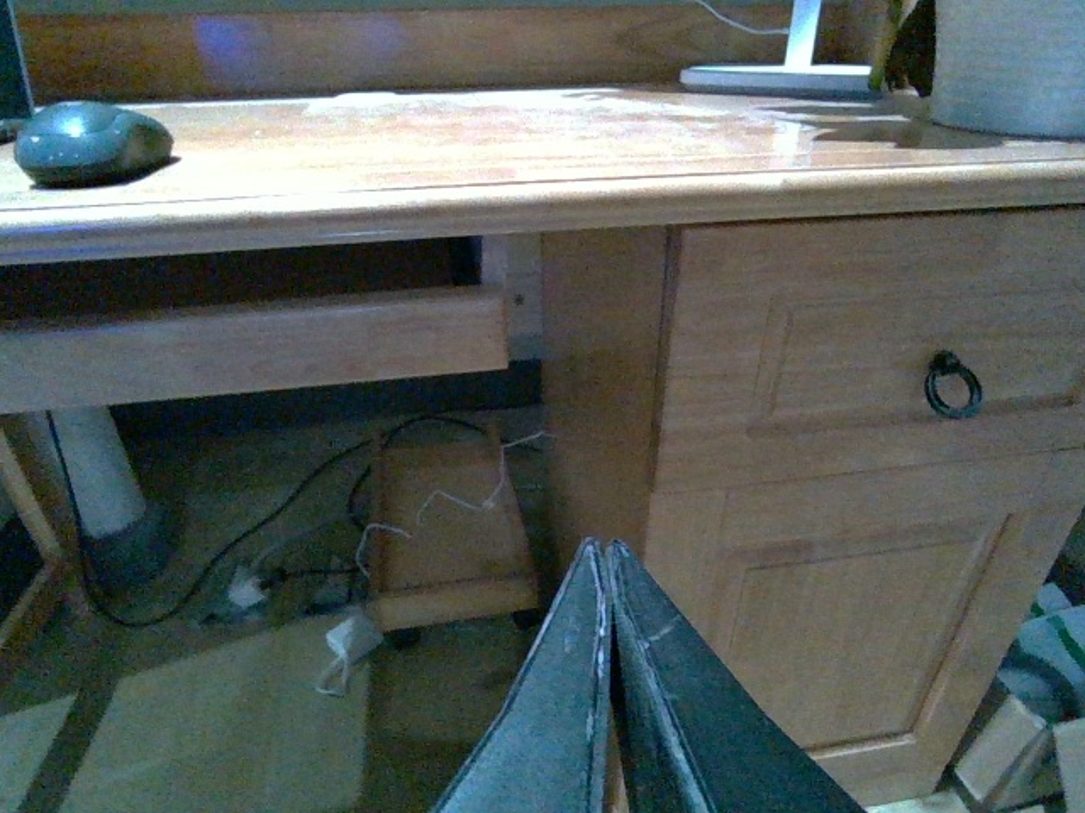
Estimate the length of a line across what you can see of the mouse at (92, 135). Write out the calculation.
True size ≈ 4.3 cm
Opposite edges: (90, 101), (96, 181)
Size in the image = √((96 - 90)² + (181 - 101)²) = 80 px
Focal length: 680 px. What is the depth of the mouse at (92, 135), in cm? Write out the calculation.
Distance from the camera = focal length · true size / size in the image = 680 · 4.3 / 80 = 36.5 cm
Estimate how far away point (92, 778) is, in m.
0.898
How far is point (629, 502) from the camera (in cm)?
56.5
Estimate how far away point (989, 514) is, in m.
0.571
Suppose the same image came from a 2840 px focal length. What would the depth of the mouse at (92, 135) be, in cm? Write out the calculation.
Distance from the camera = focal length · true size / size in the image = 2840 · 4.3 / 80 = 152.7 cm
